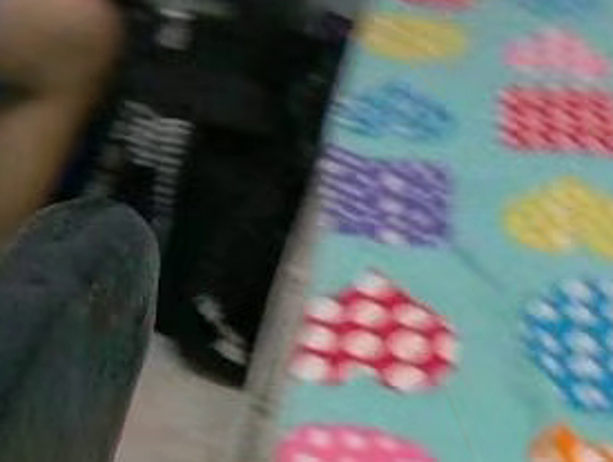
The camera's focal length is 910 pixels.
- How far back from the lens is the point at (475, 59)?
1) 405.6 cm
2) 49.5 cm
3) 201.2 cm
4) 99.8 cm
- 4
- From the camera, how far is the point at (438, 21)?
1) 366.2 cm
2) 108.2 cm
3) 58.8 cm
4) 199.1 cm
- 2
- how far away is the point at (375, 175) from the camera in this shot
1) 132.7 cm
2) 80.7 cm
3) 29.9 cm
4) 49.1 cm
- 2
- How long would a straight line from the point at (375, 175) to the point at (146, 190) be?
1) 14.6 cm
2) 21.0 cm
3) 30.1 cm
4) 43.2 cm
- 4
